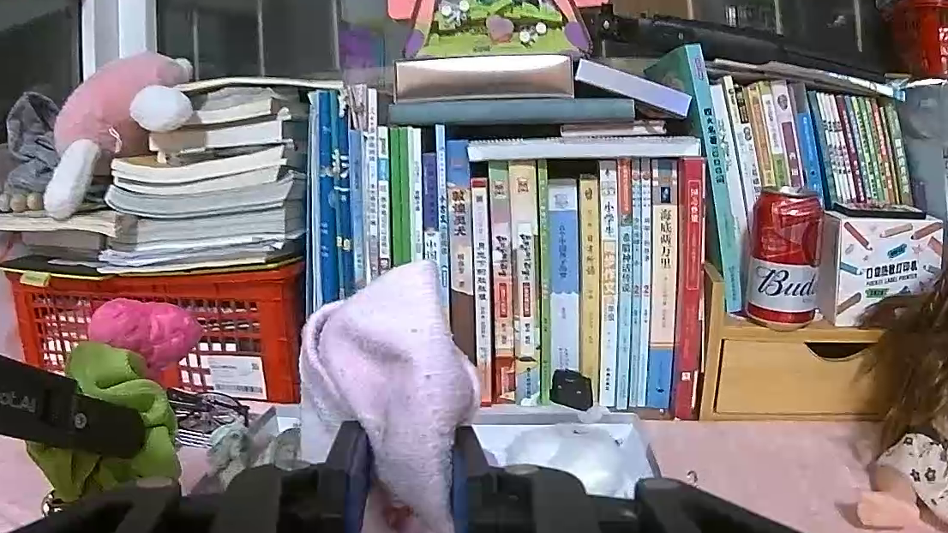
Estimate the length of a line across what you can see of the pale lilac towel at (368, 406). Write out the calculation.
Physical size ≈ 4.0 cm
Endpoints: (301, 407), (478, 405)
Size in pixels = sqrt((478 - 301)^2 + (407 - 405)^2) = 177 px
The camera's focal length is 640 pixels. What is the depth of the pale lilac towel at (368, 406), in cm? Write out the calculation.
Distance from the camera = focal length * physical size / size in pixels = 640 * 4.0 / 177 = 14.5 cm
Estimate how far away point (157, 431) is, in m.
0.226
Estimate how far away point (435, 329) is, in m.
0.136
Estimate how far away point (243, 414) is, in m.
0.550
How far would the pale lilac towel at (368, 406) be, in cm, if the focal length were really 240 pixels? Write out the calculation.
Distance from the camera = focal length * physical size / size in pixels = 240 * 4.0 / 177 = 5.4 cm
